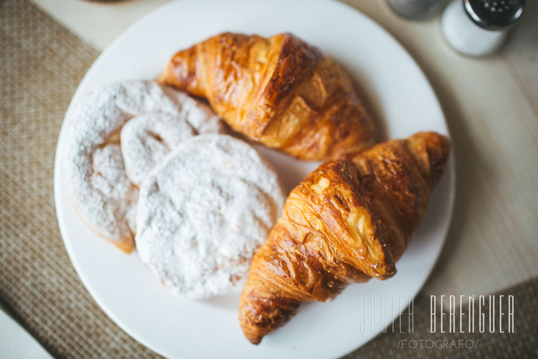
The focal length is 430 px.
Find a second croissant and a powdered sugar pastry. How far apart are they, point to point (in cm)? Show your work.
Second croissant: pixel (275, 92), depth ≈ 23.0 cm
Powdered sugar pastry: pixel (106, 156), depth ≈ 24.7 cm
Gap across the image ≈ 10.4 cm
Depth gap = 24.7 − 23.0 = 1.7 cm
Total distance = √(gap across the image² + depth gap²) = √(10.4² + 1.7²) = 10.5 cm
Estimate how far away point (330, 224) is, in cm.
20.6
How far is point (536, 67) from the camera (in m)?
0.295
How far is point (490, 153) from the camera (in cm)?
28.7
